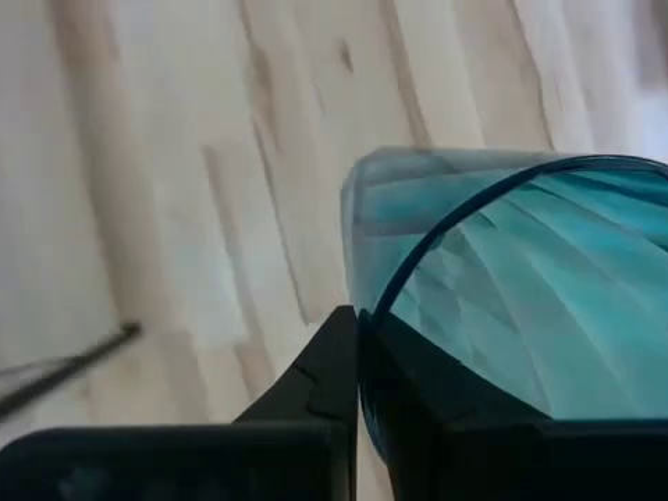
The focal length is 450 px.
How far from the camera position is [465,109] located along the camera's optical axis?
1.203 feet

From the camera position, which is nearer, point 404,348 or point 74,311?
point 404,348

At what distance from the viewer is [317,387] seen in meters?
0.07

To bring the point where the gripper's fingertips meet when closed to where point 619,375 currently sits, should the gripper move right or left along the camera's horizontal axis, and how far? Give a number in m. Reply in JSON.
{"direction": "right", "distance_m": 0.073}

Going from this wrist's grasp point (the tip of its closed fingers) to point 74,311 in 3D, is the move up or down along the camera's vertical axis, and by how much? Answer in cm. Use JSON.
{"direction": "down", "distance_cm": 2.4}

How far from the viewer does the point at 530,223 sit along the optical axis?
143mm

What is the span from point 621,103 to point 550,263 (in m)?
0.31

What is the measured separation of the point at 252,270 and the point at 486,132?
0.22m

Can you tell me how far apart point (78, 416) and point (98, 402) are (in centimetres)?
1.9

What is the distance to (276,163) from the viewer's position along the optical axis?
36.0 cm

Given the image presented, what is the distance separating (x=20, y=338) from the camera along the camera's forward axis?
30.7 cm

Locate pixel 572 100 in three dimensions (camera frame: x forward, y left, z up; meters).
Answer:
(0.371, -0.196, 0.123)

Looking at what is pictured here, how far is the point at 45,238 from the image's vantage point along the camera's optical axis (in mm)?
315

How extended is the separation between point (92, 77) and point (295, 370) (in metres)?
0.37

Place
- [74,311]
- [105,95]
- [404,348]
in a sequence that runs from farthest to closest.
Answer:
[105,95] → [74,311] → [404,348]

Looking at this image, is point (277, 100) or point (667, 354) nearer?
point (667, 354)

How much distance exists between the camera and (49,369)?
314 mm

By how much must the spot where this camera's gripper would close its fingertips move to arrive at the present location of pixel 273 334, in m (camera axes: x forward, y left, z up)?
(0.252, 0.058, -0.049)

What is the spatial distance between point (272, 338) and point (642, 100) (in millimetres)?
361

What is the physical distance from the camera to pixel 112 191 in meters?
0.35

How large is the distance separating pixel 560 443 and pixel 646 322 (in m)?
0.12

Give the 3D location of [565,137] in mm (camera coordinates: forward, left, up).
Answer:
(371, -190, 93)

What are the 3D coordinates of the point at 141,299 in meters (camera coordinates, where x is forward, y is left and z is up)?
(0.356, 0.152, -0.039)

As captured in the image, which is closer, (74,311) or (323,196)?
(74,311)

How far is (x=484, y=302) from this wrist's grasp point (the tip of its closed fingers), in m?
0.05

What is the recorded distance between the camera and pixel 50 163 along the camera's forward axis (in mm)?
317

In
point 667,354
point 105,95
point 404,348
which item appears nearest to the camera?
point 404,348
